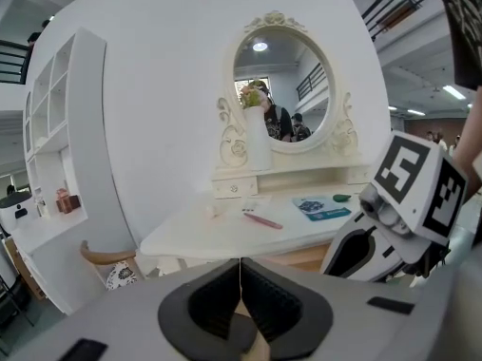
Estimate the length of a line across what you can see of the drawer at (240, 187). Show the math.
Actual size: about 16.8 cm
Edges: (213, 190), (256, 186)
Size in the image = sqrt((256 - 213)^2 + (190 - 186)^2) = 43 px
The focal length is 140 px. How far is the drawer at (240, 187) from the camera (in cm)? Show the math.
Distance from the camera = focal length * actual size / size in the image = 140 * 16.8 / 43 = 54.7 cm
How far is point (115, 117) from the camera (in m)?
0.607
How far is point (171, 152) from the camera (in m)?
0.648
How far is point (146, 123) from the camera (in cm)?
61.3
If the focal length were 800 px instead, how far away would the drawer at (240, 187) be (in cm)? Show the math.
Distance from the camera = focal length * actual size / size in the image = 800 * 16.8 / 43 = 312.6 cm
